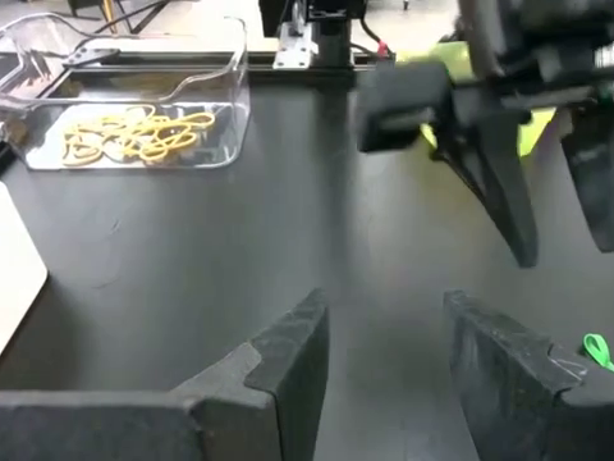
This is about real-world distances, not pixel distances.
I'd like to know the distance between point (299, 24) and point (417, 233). 18.7 inches
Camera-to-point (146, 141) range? 17.8 inches, roughly.
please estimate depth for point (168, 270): Somewhere near 14.0 inches.
